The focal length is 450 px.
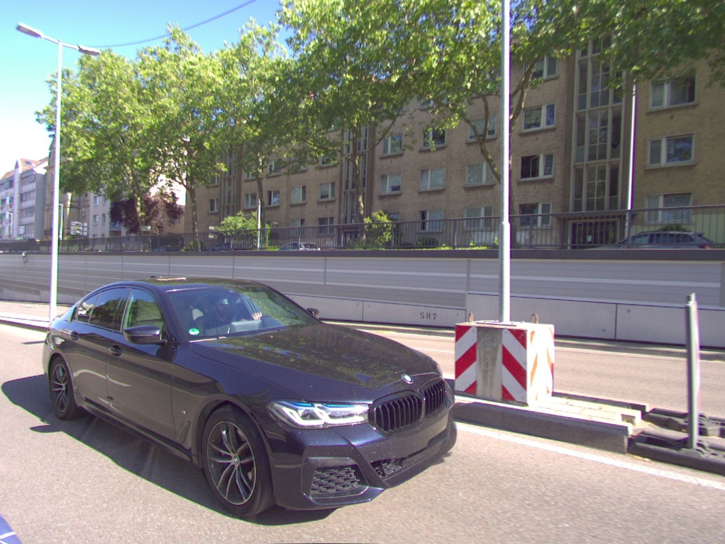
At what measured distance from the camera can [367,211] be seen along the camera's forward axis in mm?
33601

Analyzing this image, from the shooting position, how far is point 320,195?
3710 cm

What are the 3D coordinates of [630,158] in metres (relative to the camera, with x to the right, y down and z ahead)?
(13.33, -5.50, 23.73)

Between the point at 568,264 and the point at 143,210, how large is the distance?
4227cm

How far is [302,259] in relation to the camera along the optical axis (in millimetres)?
18677

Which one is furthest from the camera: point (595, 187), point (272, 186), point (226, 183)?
point (226, 183)

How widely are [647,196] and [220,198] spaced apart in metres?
35.8

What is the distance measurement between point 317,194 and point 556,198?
60.6 ft

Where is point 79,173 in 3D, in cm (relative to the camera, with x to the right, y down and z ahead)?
(-2340, -792, 3557)

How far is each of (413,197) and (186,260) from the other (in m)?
15.8

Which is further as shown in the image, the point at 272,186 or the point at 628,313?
the point at 272,186

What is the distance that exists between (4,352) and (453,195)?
25683 millimetres

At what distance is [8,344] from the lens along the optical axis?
32.4 feet

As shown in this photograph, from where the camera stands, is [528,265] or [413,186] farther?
[413,186]

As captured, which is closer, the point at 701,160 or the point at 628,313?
the point at 628,313

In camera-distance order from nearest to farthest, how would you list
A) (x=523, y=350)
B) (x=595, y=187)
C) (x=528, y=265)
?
(x=523, y=350) → (x=528, y=265) → (x=595, y=187)

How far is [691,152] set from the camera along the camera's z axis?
2261cm

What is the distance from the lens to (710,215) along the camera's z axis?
22077 millimetres

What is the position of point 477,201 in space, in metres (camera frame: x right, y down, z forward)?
(7.10, -4.29, 28.89)

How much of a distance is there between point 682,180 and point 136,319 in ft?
82.9

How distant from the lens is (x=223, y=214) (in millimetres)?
45041

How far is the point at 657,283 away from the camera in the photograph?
1151 cm

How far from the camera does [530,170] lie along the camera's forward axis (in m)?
27.9
